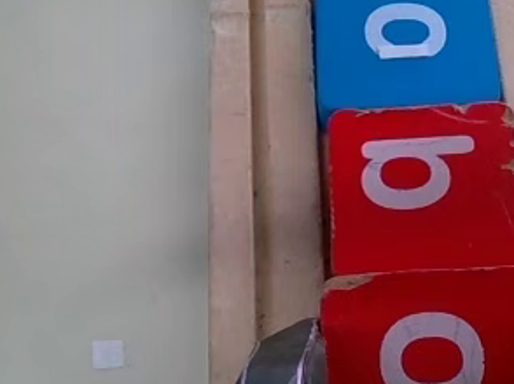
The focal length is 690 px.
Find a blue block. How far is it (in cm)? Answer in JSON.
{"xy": [385, 18], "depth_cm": 12.4}
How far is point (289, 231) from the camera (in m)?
0.118
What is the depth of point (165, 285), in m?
0.118
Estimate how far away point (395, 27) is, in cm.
12.3
